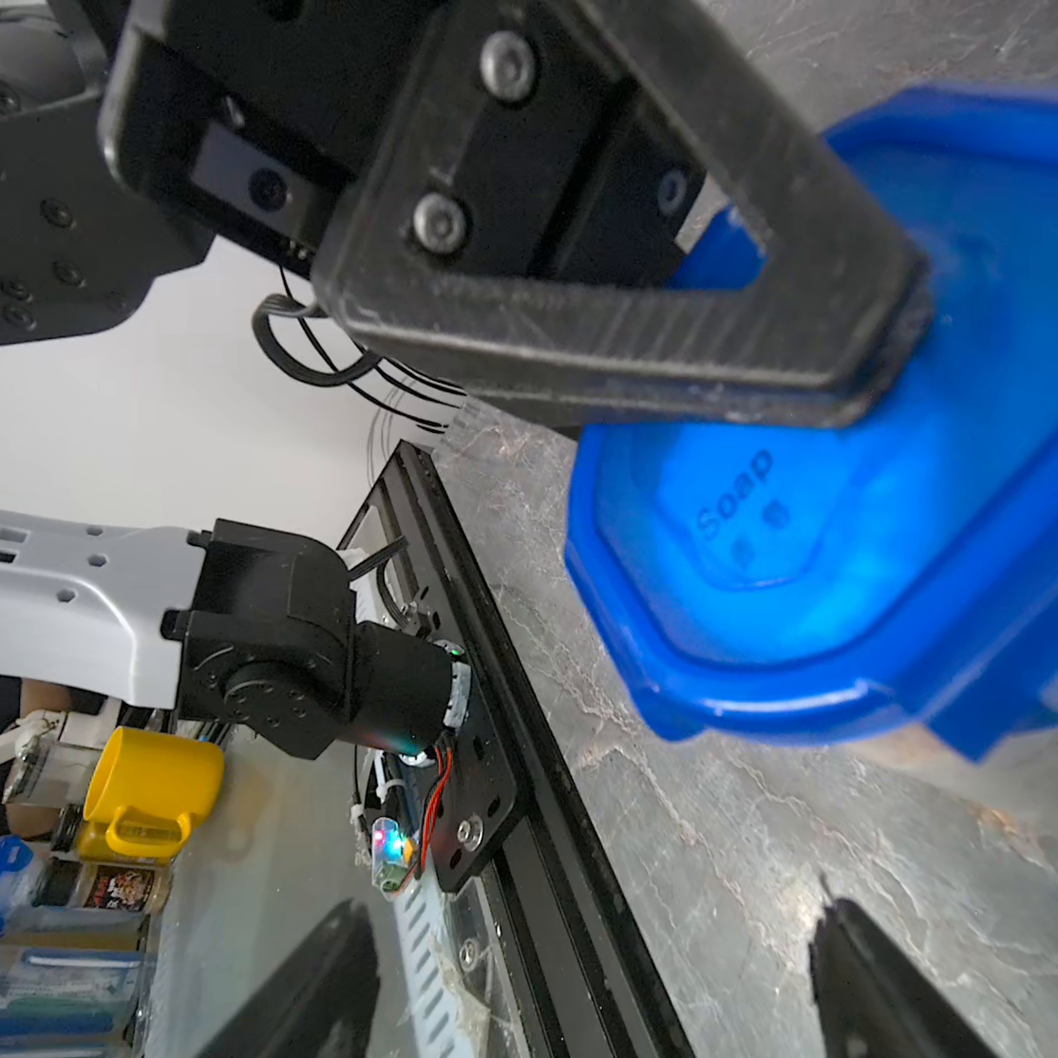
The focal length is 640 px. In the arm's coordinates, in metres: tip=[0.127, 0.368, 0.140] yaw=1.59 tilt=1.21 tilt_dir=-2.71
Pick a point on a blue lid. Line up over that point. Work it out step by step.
Blue lid: at (874, 576)
Where the gripper would land: (950, 964)
Offset right in the image ≈ 0.056 m, after correcting for the viewing angle (in raw pixels, the point is left of the landing spot)
Offset up in the image ≈ 0.028 m
Image right, in the arm's axes = (cos(yaw), sin(yaw)) = (cos(1.59), sin(1.59)) = (-0.019, 1.000)
Image up, in the arm's axes = (-sin(yaw), cos(yaw)) = (-1.000, -0.019)
Move = offset right × image right + offset up × image up = 0.056 × (-0.019, 1.000) + 0.028 × (-1.000, -0.019) = (-0.029, 0.055) m
Target = tip + move = (0.127, 0.368) + (-0.029, 0.055) = (0.098, 0.423) m
Length of the move = √((-0.029)² + 0.055²) = 0.062 m
Lined up before moving (within 0.02 m)? 0.062 ≥ 0.02, so no
